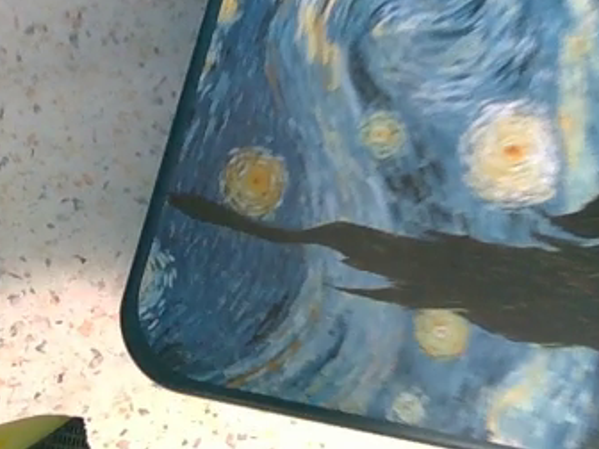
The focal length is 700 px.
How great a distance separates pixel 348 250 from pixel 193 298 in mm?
30

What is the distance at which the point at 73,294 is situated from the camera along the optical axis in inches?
7.67

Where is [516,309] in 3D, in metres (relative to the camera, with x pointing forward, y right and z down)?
(0.140, 0.044, 0.017)

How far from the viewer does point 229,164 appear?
13.0 cm

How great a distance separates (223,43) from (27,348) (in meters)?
0.107

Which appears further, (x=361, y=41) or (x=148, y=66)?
(x=148, y=66)

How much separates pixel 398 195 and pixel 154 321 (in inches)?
2.05

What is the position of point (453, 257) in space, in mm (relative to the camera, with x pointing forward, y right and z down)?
(138, 31, 7)

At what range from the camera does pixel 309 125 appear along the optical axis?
0.134 m

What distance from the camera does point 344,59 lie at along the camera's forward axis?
0.137 m

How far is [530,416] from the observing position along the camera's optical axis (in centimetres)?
13.9

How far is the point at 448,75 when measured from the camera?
14.1cm

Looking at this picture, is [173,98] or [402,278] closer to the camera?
[402,278]

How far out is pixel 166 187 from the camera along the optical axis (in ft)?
0.420

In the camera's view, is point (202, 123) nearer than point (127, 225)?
Yes

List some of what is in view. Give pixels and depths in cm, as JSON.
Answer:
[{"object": "printed box", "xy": [484, 129], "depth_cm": 14.2}]

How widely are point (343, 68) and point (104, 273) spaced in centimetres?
9.8

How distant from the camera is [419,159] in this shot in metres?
0.138
